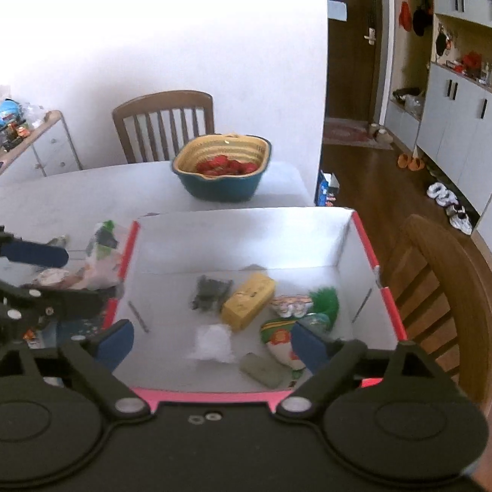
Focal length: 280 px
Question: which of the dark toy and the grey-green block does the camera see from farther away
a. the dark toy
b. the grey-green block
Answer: a

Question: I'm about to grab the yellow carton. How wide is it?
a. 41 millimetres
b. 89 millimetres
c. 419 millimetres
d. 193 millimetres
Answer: a

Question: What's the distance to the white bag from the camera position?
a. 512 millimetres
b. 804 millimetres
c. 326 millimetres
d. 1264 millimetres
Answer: c

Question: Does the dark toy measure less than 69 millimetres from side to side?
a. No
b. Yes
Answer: b

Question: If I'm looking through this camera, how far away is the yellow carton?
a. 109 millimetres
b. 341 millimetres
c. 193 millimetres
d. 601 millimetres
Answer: b

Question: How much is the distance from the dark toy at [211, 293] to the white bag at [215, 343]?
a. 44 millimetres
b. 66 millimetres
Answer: b

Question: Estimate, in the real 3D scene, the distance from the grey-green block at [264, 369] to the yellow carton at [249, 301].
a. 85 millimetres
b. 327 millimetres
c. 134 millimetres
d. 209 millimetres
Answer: a

